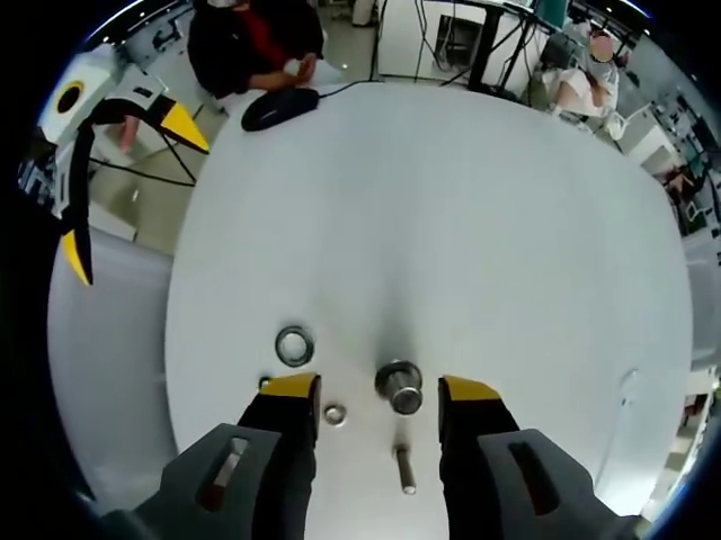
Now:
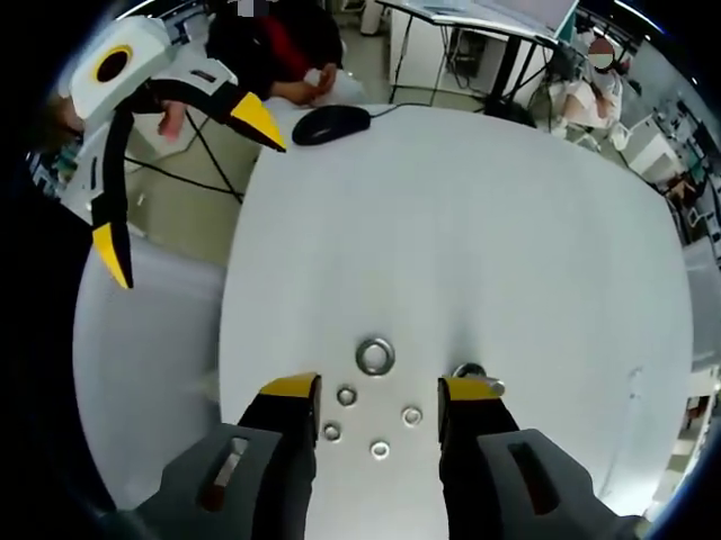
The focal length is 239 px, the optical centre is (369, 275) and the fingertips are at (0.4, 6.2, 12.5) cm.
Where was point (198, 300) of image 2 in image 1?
[151, 288]
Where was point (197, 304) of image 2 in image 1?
[150, 291]
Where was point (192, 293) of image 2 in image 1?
[146, 281]
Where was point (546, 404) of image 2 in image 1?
[535, 402]
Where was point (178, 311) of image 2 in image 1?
[133, 298]
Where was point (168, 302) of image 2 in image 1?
[124, 290]
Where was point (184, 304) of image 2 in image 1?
[139, 292]
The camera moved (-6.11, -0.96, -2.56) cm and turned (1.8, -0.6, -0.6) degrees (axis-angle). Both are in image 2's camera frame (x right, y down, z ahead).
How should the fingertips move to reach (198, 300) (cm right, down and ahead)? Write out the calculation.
Match in image 1: (151, 288)
Lens distortion: too large to triangulate
Depth ≈ 22.3 cm
Right of the camera ≈ -19.6 cm
Down from the camera ≈ 2.9 cm
Offset = (right, down, depth) - fingertips = (-19.6, 2.9, 22.3) - (0.4, 6.2, 12.5) = (-20.0, -3.3, 9.8) cm
Between the fingers? no
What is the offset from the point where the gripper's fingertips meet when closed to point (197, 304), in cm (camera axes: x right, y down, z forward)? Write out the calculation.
Match in image 1: (150, 291)
Lens distortion: too large to triangulate
Depth ≈ 22.2 cm
Right of the camera ≈ -19.7 cm
Down from the camera ≈ 3.3 cm
Offset = (right, down, depth) - fingertips = (-19.7, 3.3, 22.2) - (0.4, 6.2, 12.5) = (-20.1, -2.9, 9.7) cm
Between the fingers? no
